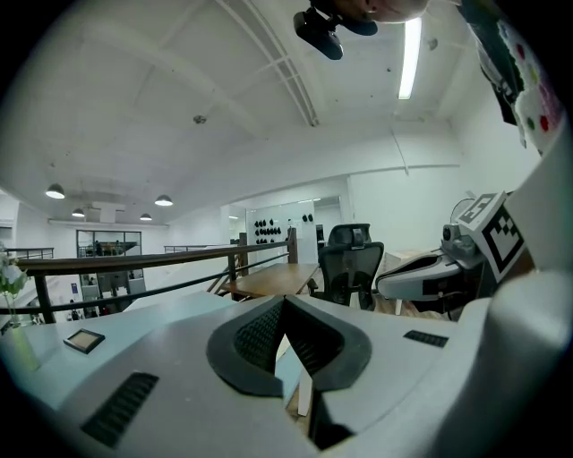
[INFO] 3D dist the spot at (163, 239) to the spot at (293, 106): 6.79 meters
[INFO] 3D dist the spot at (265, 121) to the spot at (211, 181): 2.24 meters
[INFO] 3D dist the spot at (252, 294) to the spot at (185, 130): 3.39 meters
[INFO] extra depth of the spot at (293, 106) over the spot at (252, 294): 1.26 meters
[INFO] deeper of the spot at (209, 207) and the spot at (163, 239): The spot at (163, 239)
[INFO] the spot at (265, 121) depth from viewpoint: 2.47 meters
